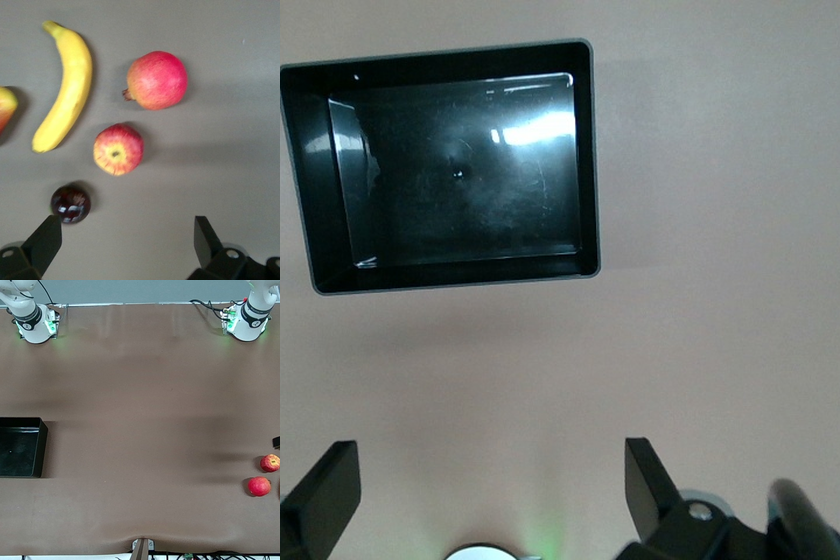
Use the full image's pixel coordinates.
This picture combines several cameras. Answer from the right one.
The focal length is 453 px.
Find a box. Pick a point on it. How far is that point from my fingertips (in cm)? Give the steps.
Where the fingertips would meet: pixel (492, 446), depth ≈ 16.4 cm
Box: pixel (436, 59), depth ≈ 47.1 cm
Ahead = object depth - fingertip depth = 47.1 - 16.4 = 30.7 cm
Right of the fingertips ≈ -7.9 cm
Down from the fingertips ≈ -29.4 cm
Straight-line distance = √(ahead² + right² + down²) = √(30.7² + (-7.9)² + (-29.4)²) = 43.2 cm
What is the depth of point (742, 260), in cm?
58.3
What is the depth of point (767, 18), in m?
0.517
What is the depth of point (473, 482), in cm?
67.2
